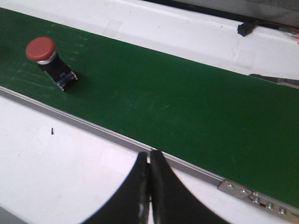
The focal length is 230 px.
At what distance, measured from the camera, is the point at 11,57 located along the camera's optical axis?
1.286 ft

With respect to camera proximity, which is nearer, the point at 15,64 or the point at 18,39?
the point at 15,64

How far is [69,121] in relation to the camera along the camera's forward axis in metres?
0.407

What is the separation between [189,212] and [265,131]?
0.264 m

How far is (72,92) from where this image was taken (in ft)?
1.141

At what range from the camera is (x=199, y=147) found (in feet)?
0.953

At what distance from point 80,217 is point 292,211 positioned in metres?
0.274

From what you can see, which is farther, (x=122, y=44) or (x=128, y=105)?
(x=122, y=44)

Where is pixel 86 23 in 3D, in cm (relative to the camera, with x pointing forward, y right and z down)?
(50.6, -13.5, -18.0)

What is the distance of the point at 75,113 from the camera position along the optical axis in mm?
330

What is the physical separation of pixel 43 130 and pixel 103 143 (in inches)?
4.38

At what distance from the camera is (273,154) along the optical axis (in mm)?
278

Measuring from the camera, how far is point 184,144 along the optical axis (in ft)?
0.966

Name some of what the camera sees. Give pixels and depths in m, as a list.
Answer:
- red button (45, 56): 0.292 m

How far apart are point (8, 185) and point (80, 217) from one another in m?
0.134

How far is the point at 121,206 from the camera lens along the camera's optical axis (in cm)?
6.8

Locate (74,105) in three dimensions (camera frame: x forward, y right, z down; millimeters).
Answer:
(337, -108, -1)

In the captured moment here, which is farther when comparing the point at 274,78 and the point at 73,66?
the point at 73,66
